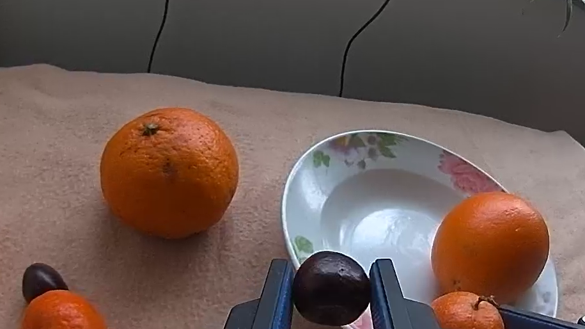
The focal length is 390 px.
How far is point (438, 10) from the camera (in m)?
0.477
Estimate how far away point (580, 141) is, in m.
0.785
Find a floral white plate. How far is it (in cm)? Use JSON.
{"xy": [369, 196], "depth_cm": 25.6}
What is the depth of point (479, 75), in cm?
57.0
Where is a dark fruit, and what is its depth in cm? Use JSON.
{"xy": [330, 282], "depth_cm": 10.9}
